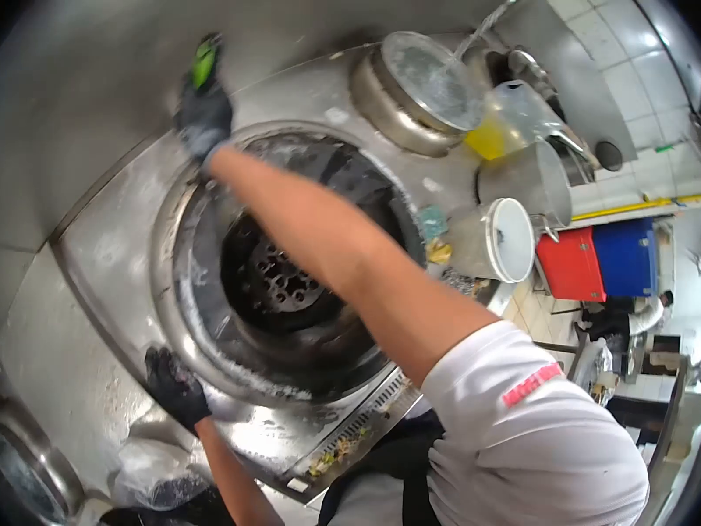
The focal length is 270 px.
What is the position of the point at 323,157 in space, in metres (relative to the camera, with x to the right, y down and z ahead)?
(-0.046, -0.183, 0.440)

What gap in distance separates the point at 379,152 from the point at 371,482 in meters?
0.675

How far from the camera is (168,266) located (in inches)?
12.68

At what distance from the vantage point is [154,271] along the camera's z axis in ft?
1.069

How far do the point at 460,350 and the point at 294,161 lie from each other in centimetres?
39.0

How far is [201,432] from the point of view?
36.9 centimetres

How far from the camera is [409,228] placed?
18.80 inches

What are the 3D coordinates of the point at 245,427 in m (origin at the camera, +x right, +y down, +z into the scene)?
(-0.356, 0.555, 0.736)

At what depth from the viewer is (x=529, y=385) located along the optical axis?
0.383 feet

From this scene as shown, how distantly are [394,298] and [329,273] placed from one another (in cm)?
6.9

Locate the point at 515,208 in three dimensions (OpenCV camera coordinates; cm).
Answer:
(50.8, -17.1, 70.3)

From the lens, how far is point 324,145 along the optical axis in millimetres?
420

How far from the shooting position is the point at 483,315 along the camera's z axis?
168mm

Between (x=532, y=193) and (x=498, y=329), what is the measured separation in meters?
0.706

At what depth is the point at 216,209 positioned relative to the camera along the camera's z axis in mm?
372

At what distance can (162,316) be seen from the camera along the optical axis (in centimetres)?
34.0

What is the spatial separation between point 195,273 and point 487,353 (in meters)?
0.367
